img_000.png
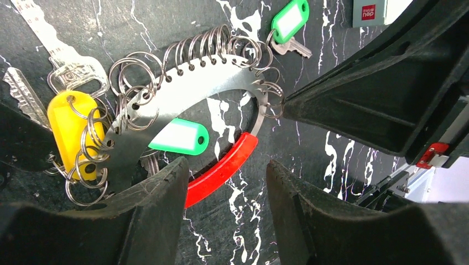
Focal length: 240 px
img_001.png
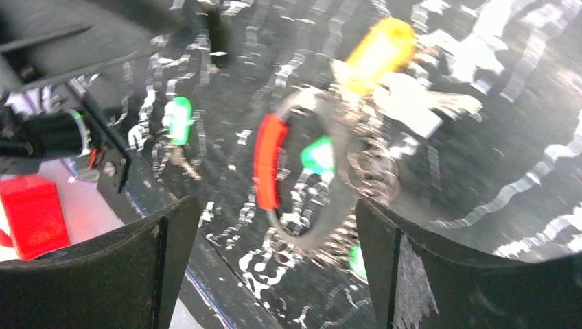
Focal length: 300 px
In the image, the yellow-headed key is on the right.
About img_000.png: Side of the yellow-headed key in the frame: left.
